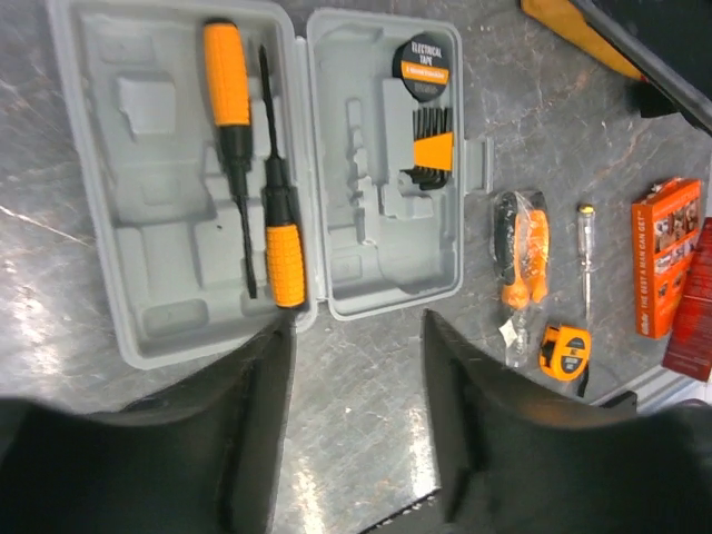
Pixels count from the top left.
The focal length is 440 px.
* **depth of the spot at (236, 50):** 10 in
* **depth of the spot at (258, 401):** 4 in
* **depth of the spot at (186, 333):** 11 in
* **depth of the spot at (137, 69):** 9 in
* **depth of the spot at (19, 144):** 9 in
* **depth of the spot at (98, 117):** 9 in
